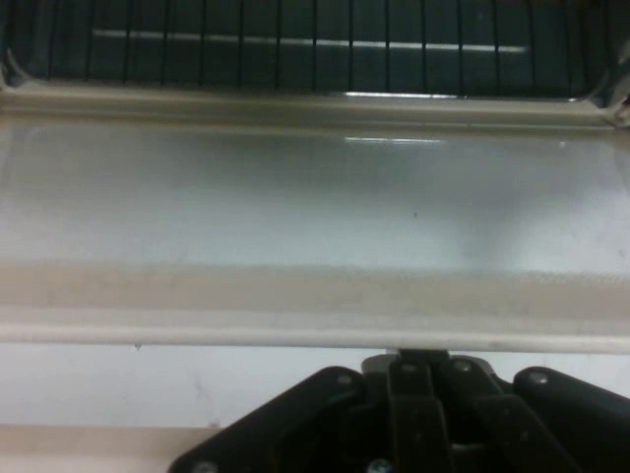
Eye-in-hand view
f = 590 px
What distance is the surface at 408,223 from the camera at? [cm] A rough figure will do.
Its depth is about 42 cm.
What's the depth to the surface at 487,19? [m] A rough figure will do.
Looks like 0.41 m.
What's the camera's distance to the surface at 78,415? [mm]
Somewhere near 379 mm.
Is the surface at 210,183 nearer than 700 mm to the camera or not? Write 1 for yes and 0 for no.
1
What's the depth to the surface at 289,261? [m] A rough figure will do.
I'd estimate 0.41 m.
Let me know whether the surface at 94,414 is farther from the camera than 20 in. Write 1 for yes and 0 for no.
0
